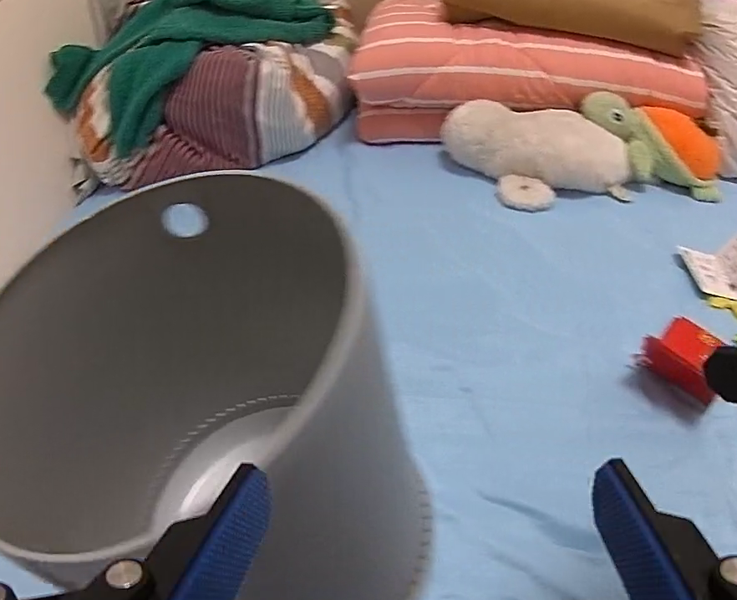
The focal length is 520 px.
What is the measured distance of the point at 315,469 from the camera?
0.161 m

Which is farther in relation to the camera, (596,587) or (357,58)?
(357,58)

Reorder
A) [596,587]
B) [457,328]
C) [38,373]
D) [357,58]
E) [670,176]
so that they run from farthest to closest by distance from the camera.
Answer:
[357,58] → [670,176] → [457,328] → [596,587] → [38,373]

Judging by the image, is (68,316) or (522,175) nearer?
(68,316)

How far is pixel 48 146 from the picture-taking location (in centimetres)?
87.4

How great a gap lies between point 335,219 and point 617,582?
1.127ft

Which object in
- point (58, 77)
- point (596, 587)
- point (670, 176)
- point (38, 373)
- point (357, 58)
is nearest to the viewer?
point (38, 373)

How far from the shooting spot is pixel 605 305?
53.5 cm

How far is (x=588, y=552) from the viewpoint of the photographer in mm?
346

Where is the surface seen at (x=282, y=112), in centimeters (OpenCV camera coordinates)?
(-14.9, -31.5, 81.9)

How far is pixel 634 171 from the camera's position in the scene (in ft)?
2.204

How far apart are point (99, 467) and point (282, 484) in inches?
9.25

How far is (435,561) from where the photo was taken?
1.203 ft

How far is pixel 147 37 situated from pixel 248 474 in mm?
921

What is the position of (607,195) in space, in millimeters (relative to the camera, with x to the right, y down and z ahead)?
(346, -160, 687)

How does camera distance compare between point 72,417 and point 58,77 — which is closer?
point 72,417

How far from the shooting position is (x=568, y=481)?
1.294 ft

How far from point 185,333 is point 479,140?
0.525m

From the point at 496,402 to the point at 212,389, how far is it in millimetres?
258

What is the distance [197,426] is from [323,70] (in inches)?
27.48

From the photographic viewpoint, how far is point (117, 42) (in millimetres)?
871

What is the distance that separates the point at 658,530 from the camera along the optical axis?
76 mm

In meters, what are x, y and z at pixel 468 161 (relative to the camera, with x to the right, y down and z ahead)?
(0.146, -0.209, 0.742)
